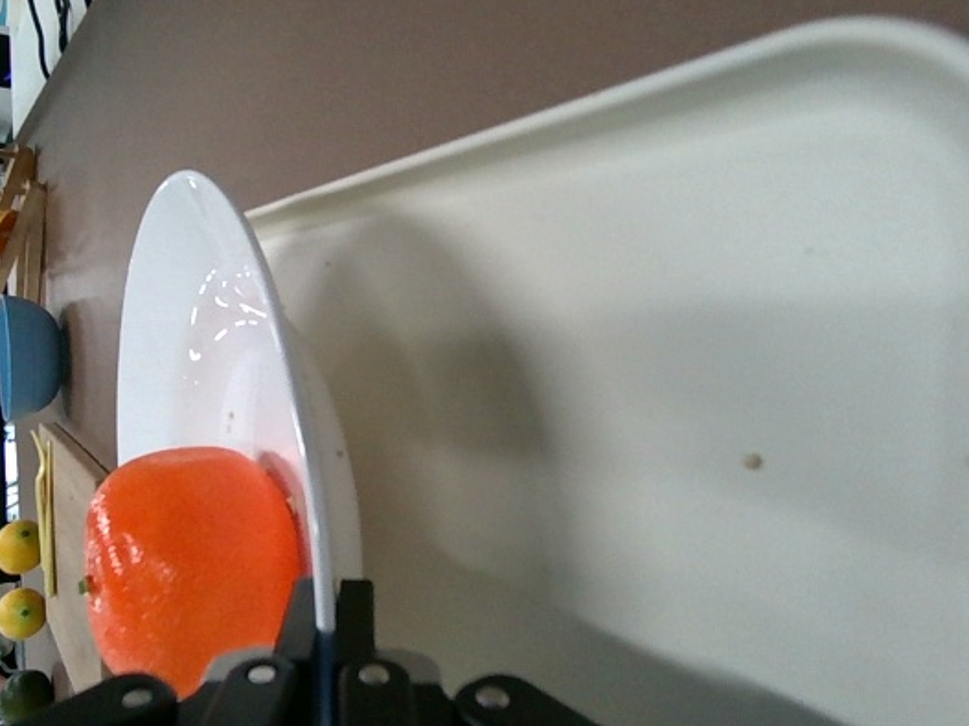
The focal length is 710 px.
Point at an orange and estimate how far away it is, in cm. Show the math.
Position in the image: (193, 559)
Endpoints: (87, 571), (300, 571)
Size in the image = 300 - 87 = 213 px
Real size ~ 6.1 cm
Depth = focal length * real size / size in the image = 710 * 6.1 / 213 = 20.3 cm
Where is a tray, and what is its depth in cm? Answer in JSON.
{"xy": [635, 335], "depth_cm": 14.3}
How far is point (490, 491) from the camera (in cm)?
18.3
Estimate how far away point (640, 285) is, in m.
0.142
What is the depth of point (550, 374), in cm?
16.3
